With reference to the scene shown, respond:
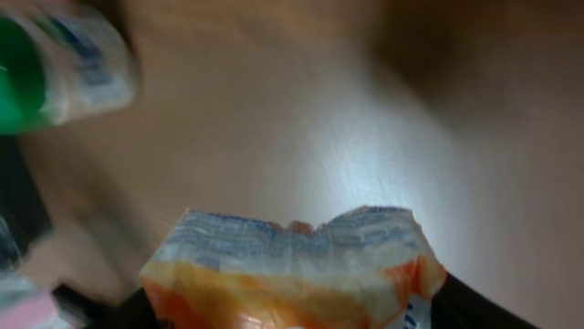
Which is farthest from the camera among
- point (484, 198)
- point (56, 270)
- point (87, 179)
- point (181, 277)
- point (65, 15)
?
point (56, 270)

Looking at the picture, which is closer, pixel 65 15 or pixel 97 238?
pixel 65 15

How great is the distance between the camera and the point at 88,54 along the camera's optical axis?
18.4 cm

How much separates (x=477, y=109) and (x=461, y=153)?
23mm

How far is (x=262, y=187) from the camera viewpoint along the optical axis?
0.215 meters

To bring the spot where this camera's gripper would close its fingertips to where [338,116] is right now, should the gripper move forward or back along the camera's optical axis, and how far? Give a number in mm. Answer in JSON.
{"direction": "forward", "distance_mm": 73}

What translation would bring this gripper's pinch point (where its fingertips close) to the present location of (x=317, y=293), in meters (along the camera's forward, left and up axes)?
(-0.033, -0.006, 0.008)

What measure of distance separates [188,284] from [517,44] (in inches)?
5.95

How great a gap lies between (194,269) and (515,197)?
0.511 ft

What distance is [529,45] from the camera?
0.120m

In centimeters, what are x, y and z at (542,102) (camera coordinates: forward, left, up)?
(12.6, -10.9, 2.6)

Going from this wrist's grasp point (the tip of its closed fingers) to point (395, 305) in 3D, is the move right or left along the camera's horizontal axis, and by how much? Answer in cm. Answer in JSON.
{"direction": "right", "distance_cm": 2.3}

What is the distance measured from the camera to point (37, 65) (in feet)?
0.522

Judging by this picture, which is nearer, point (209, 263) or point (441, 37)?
point (209, 263)

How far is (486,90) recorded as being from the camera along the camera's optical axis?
133mm

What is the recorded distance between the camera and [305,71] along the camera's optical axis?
16.5cm

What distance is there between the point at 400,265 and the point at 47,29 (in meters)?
0.215

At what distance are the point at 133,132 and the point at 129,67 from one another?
0.060m

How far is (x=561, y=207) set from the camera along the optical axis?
0.139 metres

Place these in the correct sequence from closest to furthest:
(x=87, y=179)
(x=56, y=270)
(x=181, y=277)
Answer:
(x=181, y=277) → (x=87, y=179) → (x=56, y=270)

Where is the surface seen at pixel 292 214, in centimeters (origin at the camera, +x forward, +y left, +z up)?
(21.3, -0.2, -3.7)

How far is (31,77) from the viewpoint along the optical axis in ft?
0.516

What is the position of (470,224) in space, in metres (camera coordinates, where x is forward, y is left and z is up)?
(0.161, -0.099, -0.033)

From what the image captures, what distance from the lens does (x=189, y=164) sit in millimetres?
237

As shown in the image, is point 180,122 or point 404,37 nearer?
point 404,37

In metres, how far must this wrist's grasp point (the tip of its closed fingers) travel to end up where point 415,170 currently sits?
0.101

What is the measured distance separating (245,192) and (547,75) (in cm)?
18.2
